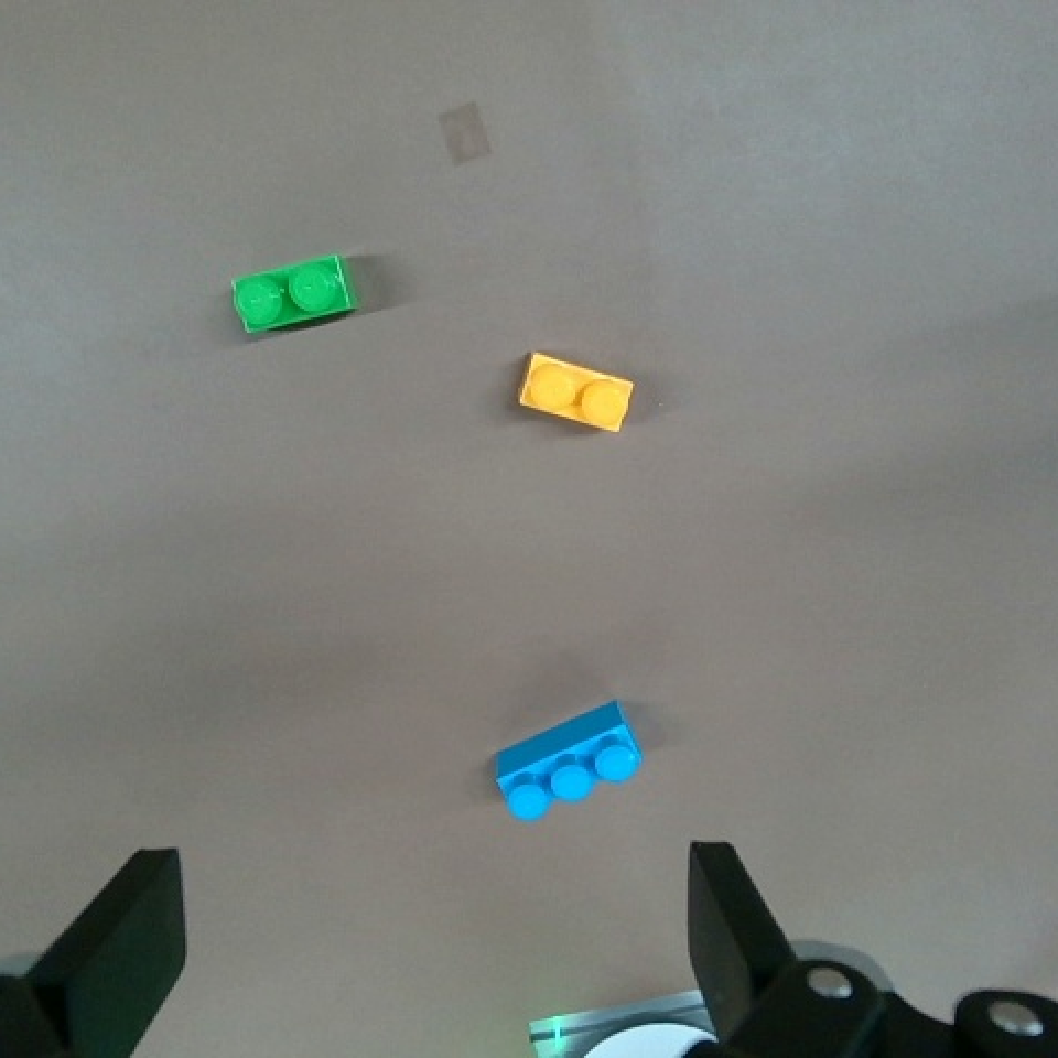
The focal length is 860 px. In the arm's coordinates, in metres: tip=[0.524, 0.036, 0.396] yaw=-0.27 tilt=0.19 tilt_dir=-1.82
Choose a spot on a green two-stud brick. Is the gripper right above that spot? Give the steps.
Green two-stud brick: pixel (303, 292)
Spot straight below the gripper: (474, 464)
Error right in the picture ≈ -0.091 m
Error up in the picture ≈ 0.109 m
Picture right, in the arm's axes = (cos(yaw), sin(yaw)) = (cos(-0.27), sin(-0.27)) = (0.964, -0.267)
Picture up, in the arm's axes = (-sin(yaw), cos(yaw)) = (0.267, 0.964)
Move = error right · picture right + error up · picture up = -0.091 · (0.964, -0.267) + 0.109 · (0.267, 0.964) = (-0.059, 0.129) m
Goal = tip + move = (0.524, 0.036) + (-0.059, 0.129) = (0.465, 0.165) m
Length of the move = √((-0.059)² + 0.129²) = 0.142 m
Lined up (within 0.02 m)? 0.142 ≥ 0.02, so no
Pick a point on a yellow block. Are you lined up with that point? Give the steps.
Yellow block: pixel (567, 391)
Spot straight below the gripper: (474, 464)
Error right in the picture ≈ 0.056 m
Error up in the picture ≈ 0.051 m
Picture right, in the arm's axes = (cos(yaw), sin(yaw)) = (cos(-0.27), sin(-0.27)) = (0.964, -0.267)
Picture up, in the arm's axes = (-sin(yaw), cos(yaw)) = (0.267, 0.964)
Move = error right · picture right + error up · picture up = 0.056 · (0.964, -0.267) + 0.051 · (0.267, 0.964) = (0.068, 0.034) m
Goal = tip + move = (0.524, 0.036) + (0.068, 0.034) = (0.592, 0.070) m
Length of the move = √(0.068² + 0.034²) = 0.076 m
Lined up (within 0.02 m)? 0.076 ≥ 0.02, so no
